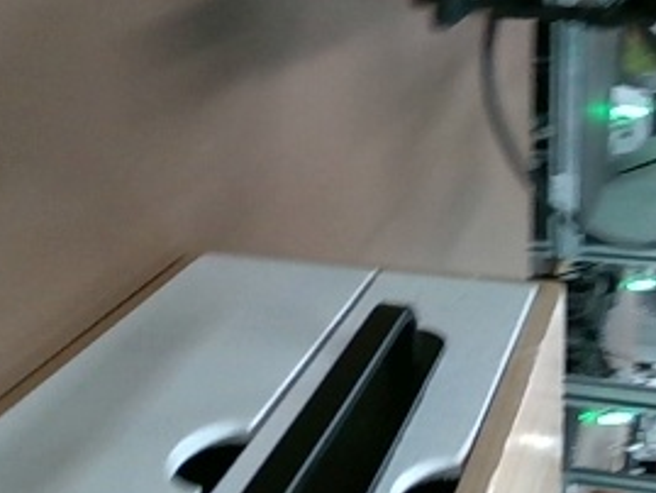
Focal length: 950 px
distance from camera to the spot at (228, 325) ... 0.44 m
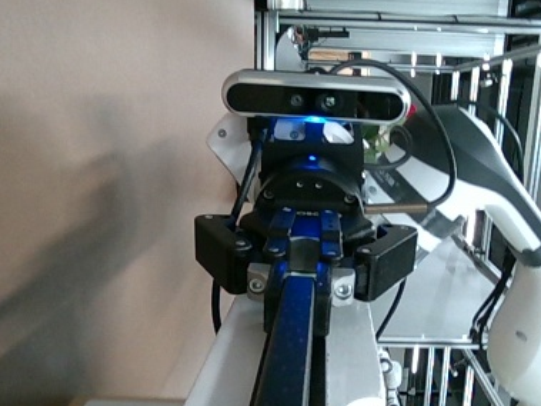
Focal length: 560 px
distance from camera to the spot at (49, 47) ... 0.36 m
